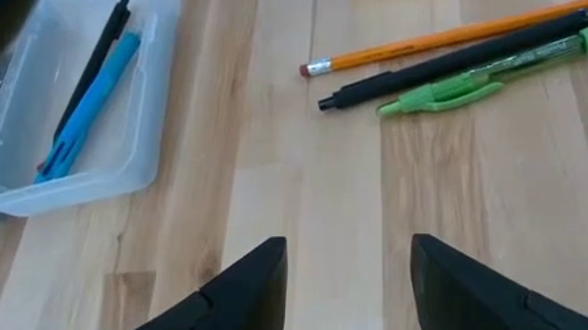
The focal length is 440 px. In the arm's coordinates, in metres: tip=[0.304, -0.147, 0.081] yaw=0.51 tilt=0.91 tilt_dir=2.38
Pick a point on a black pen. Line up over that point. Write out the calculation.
Black pen: pixel (387, 82)
Where the gripper would land: (413, 326)
Gap right in the image: about 0.002 m
Gap up in the image: about 0.123 m
Image right, in the arm's axes = (cos(yaw), sin(yaw)) = (cos(0.51), sin(0.51)) = (0.873, 0.488)
Image up, in the arm's axes = (-sin(yaw), cos(yaw)) = (-0.488, 0.873)
Move = gap right * image right + gap up * image up = 0.002 * (0.873, 0.488) + 0.123 * (-0.488, 0.873) = (-0.058, 0.108) m
Target = tip + move = (0.304, -0.147) + (-0.058, 0.108) = (0.246, -0.039) m
Length of the move = sqrt((-0.058)^2 + 0.108^2) = 0.123 m
Already lined up (within 0.02 m)? 0.123 >= 0.02, so no
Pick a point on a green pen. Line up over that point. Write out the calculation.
Green pen: pixel (448, 94)
Where the gripper would land: (413, 326)
Gap right in the image: about 0.031 m
Gap up in the image: about 0.106 m
Image right, in the arm's axes = (cos(yaw), sin(yaw)) = (cos(0.51), sin(0.51)) = (0.873, 0.488)
Image up, in the arm's axes = (-sin(yaw), cos(yaw)) = (-0.488, 0.873)
Move = gap right * image right + gap up * image up = 0.031 * (0.873, 0.488) + 0.106 * (-0.488, 0.873) = (-0.025, 0.108) m
Target = tip + move = (0.304, -0.147) + (-0.025, 0.108) = (0.279, -0.039) m
Length of the move = sqrt((-0.025)^2 + 0.108^2) = 0.111 m
Already lined up (within 0.02 m)? 0.111 >= 0.02, so no
